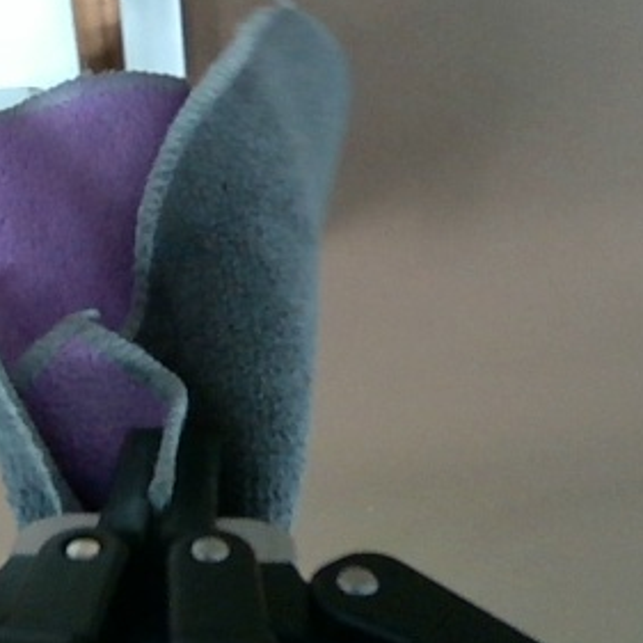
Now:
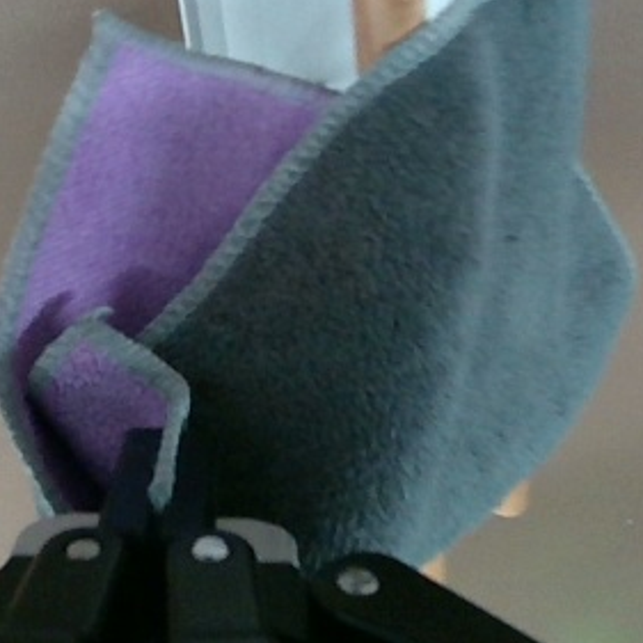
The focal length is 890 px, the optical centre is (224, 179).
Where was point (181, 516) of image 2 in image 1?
on the gripper
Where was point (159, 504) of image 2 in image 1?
on the gripper
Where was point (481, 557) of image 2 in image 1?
hidden
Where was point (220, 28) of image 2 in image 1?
out of view
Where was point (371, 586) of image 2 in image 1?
on the gripper
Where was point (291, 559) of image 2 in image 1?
on the gripper
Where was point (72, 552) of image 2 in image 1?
on the gripper
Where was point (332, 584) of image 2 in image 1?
on the gripper
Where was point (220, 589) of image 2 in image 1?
on the gripper
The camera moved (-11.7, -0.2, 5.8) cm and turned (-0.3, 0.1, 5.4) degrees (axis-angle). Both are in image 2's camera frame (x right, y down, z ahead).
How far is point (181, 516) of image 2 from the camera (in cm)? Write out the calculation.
Match in image 1: it moves with the camera, so can't triangulate
Depth ≈ 13.0 cm
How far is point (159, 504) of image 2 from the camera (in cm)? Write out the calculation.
Match in image 1: it moves with the camera, so can't triangulate
Depth ≈ 13.4 cm
